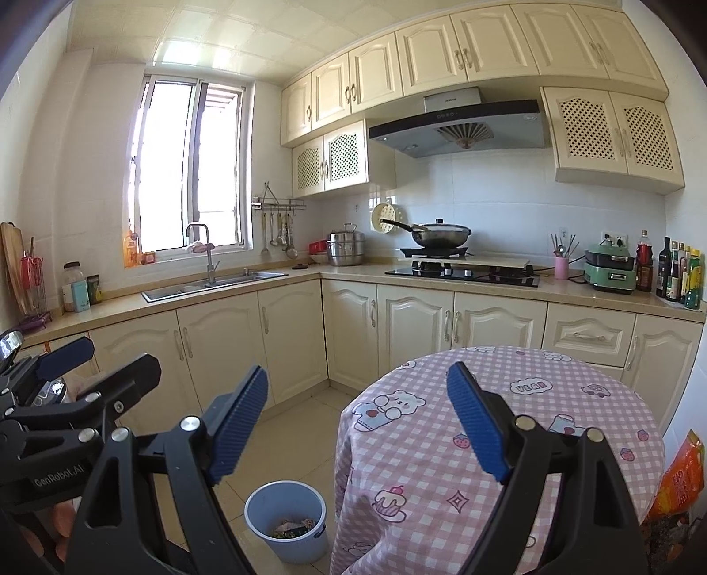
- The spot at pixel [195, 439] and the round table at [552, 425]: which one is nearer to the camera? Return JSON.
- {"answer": "spot at pixel [195, 439]"}
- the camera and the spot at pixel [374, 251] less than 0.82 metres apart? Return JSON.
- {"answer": false}
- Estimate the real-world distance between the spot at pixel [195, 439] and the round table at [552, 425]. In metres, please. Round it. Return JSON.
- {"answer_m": 0.46}
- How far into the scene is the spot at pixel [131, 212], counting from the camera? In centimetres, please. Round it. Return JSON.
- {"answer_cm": 120}
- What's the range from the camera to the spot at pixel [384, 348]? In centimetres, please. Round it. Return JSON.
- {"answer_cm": 141}
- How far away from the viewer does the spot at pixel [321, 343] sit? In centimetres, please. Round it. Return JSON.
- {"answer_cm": 168}
